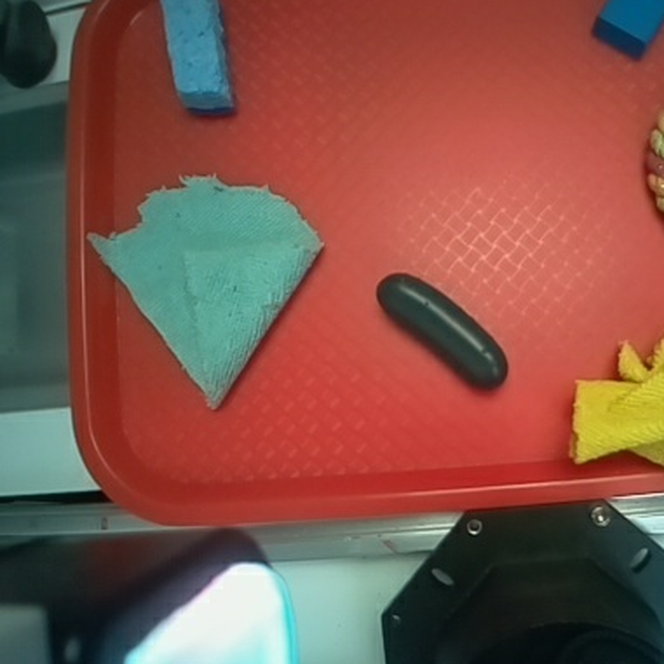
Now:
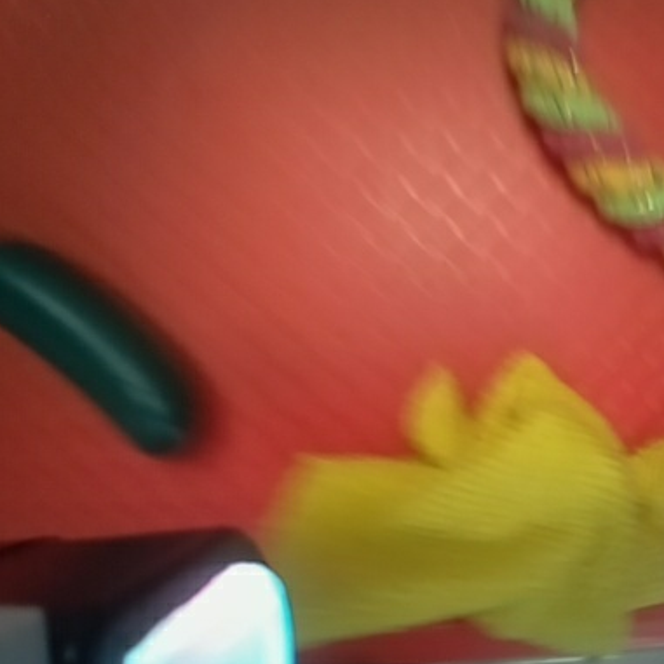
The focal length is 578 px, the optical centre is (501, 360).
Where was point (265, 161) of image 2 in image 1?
[520, 232]
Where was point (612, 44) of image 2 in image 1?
out of view
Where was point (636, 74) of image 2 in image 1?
out of view
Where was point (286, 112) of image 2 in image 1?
[531, 206]
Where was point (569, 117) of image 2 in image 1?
out of view
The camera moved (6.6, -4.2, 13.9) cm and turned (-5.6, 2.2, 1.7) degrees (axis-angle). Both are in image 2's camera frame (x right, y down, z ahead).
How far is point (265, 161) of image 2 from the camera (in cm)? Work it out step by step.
In image 1: (520, 232)
Lens distortion: small
With the camera's turn undone = (520, 232) rotated by (5.6, -2.2, -1.7) degrees = (493, 171)
Shift in x = 493 - 265 = 228 px
Pixels from centre = 493 - 501 = -8 px
Depth = (focal length · move right - pixels from centre · move ahead) / shift = (578 · 6.6 - (-8) · 13.9) / 228 = (3814.8 - (-111.2)) / 228 = 3926 / 228 = 17.2 cm
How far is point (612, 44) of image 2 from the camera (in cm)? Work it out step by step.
In image 1: out of view, so can't triangulate
Depth ≈ 17.6 cm
